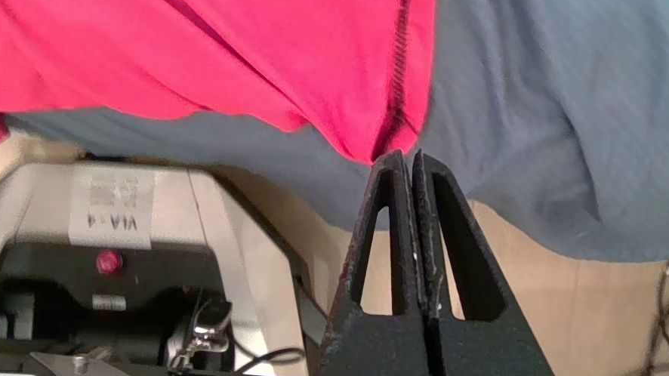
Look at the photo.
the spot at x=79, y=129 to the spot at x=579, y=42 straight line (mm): 413
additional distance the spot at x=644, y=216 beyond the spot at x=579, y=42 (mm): 74
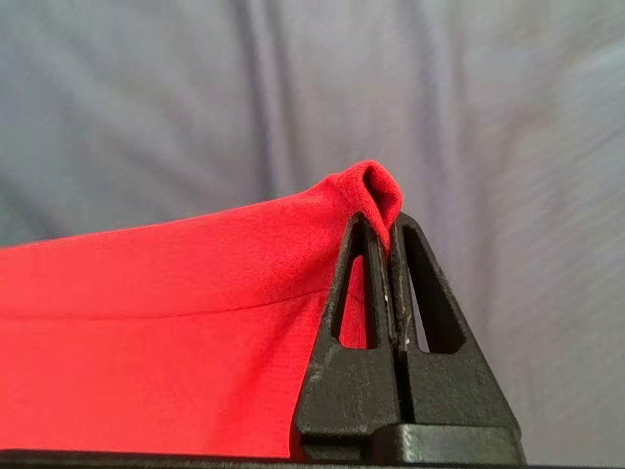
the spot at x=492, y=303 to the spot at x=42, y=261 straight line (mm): 229
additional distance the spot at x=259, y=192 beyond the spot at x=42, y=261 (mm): 41
